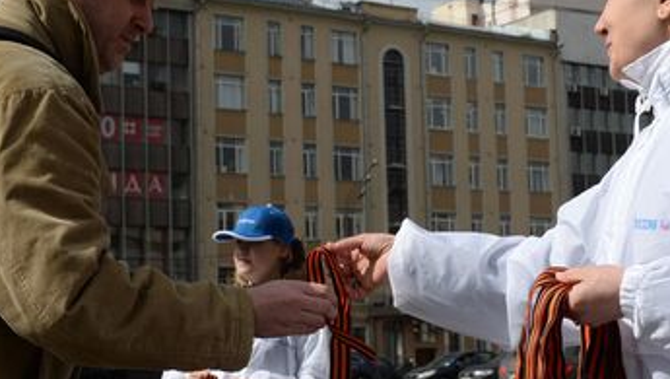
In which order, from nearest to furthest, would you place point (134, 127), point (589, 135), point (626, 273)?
point (626, 273), point (134, 127), point (589, 135)

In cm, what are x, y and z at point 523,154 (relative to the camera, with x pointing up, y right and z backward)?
(182, 982, -6657)

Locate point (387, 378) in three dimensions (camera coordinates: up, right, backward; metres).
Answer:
(-6.21, 1.73, -42.06)

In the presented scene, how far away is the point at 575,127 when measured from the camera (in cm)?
6890

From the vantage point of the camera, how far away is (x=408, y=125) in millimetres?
62255

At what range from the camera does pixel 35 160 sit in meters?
2.39

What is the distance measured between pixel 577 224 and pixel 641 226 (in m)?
0.32

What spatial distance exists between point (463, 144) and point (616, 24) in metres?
62.0

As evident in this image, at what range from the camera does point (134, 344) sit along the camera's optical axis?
240 centimetres

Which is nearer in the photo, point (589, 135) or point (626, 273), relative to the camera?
point (626, 273)

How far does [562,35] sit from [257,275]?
65153 millimetres

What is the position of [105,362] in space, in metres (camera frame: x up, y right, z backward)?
(-0.32, -0.43, -2.38)

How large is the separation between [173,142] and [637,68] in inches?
2116

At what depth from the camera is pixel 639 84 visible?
2640mm

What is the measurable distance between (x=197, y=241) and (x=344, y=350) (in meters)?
52.6

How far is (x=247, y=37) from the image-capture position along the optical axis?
5818 cm

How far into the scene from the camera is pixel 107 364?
2.38 m

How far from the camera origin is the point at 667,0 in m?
2.59

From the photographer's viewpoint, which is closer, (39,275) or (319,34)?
(39,275)

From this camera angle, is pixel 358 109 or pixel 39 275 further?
pixel 358 109

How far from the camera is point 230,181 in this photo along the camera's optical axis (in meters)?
57.1

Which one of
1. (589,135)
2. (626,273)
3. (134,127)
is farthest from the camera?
(589,135)

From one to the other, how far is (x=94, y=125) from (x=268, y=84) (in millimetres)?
56213
